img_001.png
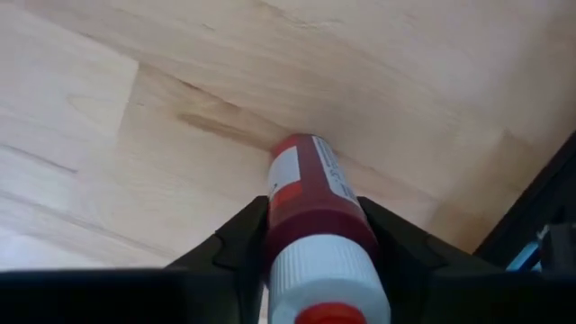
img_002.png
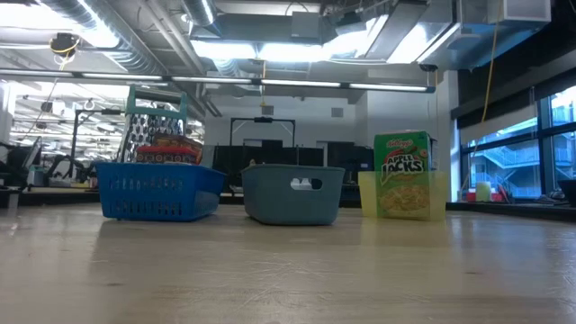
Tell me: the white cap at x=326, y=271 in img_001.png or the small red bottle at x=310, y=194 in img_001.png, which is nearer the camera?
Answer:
the white cap
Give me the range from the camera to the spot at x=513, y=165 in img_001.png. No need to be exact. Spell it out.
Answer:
six inches
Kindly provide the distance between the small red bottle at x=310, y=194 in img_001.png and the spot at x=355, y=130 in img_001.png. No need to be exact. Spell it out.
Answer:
three inches
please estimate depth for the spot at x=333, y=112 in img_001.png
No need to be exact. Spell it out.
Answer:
six inches
